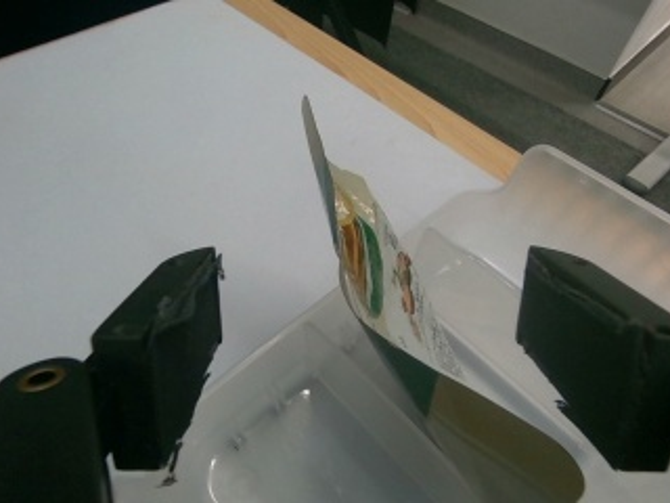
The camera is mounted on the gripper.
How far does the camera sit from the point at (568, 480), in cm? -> 8.1 cm
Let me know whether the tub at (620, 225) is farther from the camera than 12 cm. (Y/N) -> Y
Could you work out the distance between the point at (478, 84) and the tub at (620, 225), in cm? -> 142.4 cm
